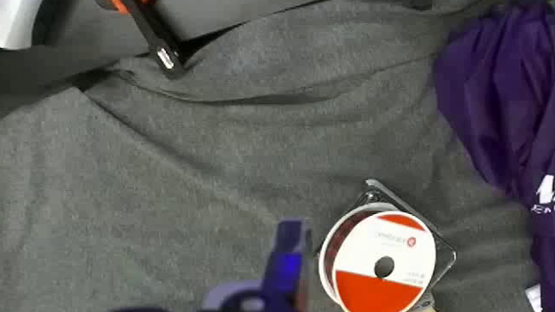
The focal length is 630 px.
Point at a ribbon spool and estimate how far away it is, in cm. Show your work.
Position in the image: (377, 259)
Opposite edges: (340, 305), (414, 216)
Apparent size = sqrt((414 - 340)^2 + (305 - 216)^2) = 116 px
True size ≈ 9.6 cm
Depth = focal length * true size / apparent size = 630 * 9.6 / 116 = 52.1 cm
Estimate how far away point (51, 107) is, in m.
0.583
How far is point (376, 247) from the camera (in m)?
0.525
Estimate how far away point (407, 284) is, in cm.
55.1
